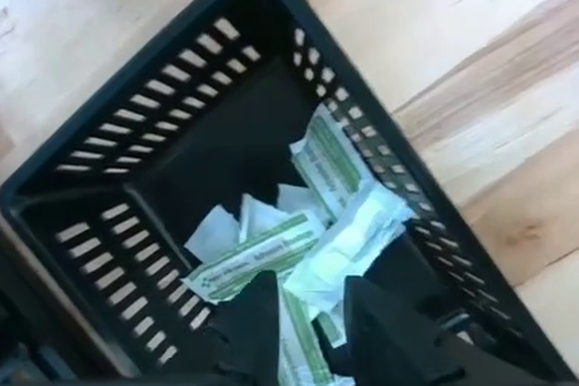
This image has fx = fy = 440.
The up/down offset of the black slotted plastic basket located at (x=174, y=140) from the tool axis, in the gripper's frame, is 2.5 cm up.
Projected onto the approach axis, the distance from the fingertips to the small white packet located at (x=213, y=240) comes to 7.0 cm.
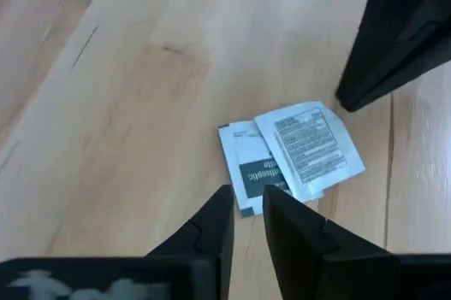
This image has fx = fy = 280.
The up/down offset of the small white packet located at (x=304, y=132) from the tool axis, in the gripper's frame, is 0.6 cm up.
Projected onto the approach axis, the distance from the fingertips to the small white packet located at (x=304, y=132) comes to 7.7 cm.
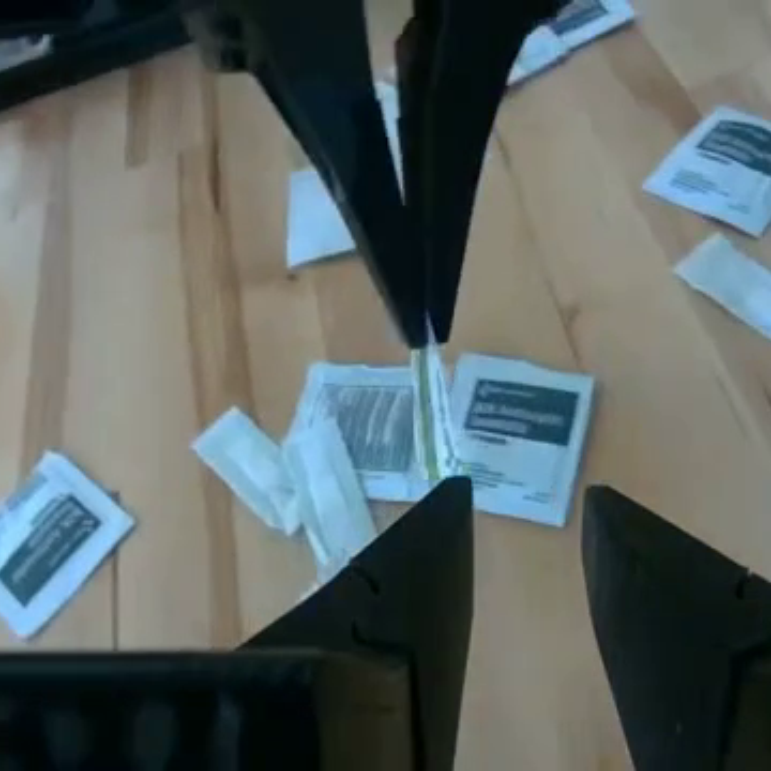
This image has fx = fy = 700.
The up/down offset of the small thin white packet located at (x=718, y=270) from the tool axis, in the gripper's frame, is 1.1 cm up.
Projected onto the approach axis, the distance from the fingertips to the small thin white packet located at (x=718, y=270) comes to 15.3 cm.
